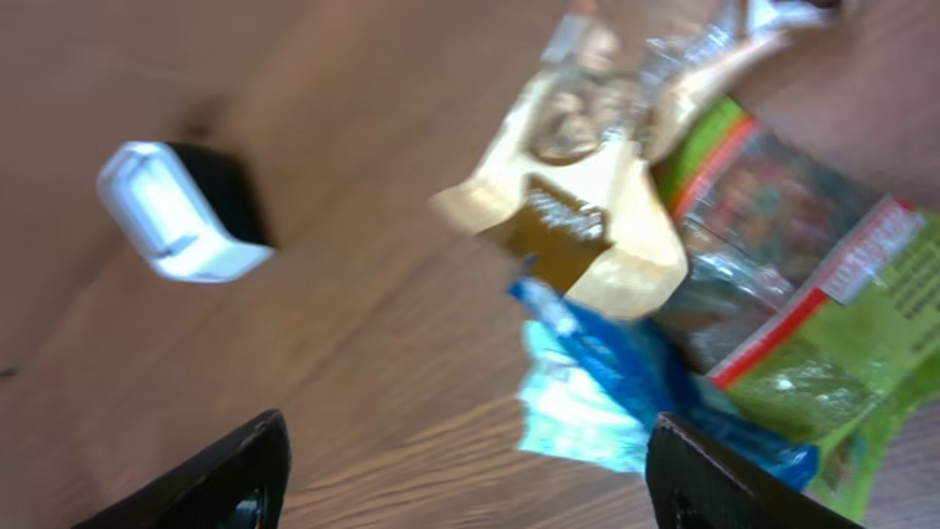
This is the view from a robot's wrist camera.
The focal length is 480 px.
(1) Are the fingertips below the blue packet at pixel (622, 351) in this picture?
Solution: yes
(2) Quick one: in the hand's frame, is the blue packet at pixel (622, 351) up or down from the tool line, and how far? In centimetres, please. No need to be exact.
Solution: 7 centimetres down
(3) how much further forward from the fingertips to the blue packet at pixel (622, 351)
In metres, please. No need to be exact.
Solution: 0.13 metres
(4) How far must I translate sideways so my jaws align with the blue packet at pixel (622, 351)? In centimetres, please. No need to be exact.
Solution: 8 centimetres right
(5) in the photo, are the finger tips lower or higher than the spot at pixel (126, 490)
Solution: higher
